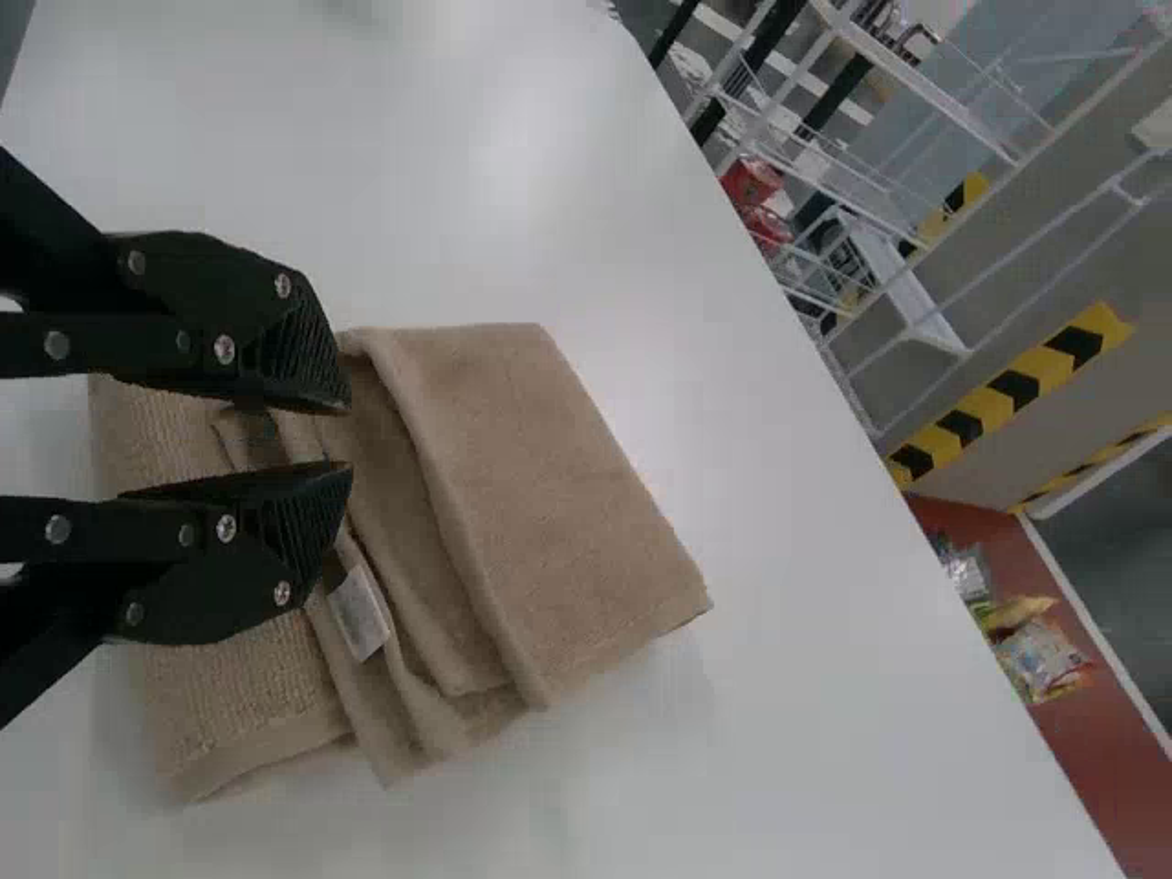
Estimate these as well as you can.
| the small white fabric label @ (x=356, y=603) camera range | 25.4 centimeters |
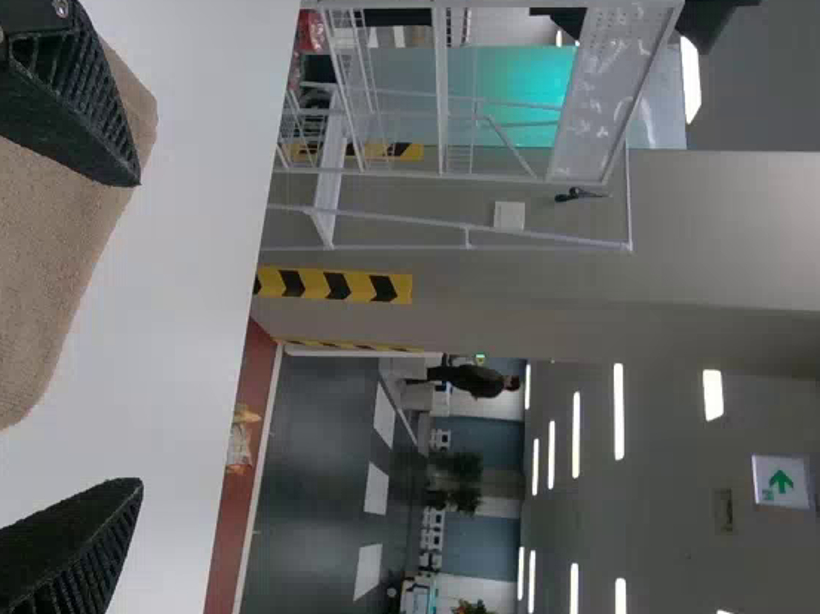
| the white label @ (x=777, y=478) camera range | 273.8 centimeters |
